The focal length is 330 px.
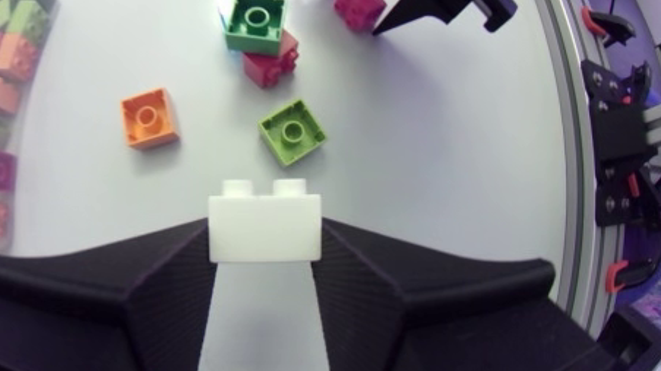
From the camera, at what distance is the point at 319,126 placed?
20.0 cm

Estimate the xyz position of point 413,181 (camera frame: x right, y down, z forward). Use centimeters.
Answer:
(6.0, -0.1, 23.5)

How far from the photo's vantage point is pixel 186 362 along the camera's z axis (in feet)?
0.23

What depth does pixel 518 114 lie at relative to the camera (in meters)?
0.26

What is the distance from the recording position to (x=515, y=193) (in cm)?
25.6

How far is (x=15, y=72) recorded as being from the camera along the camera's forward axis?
14.8 cm

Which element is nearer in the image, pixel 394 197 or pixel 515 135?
pixel 394 197

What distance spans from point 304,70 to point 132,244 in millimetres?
188

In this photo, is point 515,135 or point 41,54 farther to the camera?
point 515,135

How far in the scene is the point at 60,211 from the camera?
179 mm

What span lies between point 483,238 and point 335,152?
0.14 m

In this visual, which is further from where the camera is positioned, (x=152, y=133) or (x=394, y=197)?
(x=394, y=197)

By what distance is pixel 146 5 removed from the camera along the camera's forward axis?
0.664 ft

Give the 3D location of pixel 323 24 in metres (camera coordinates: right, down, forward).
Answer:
(-0.002, -0.121, 0.231)

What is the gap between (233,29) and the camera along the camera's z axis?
169mm

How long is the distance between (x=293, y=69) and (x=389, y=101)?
0.244ft

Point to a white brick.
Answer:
(265, 213)

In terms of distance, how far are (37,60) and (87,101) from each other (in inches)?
2.73
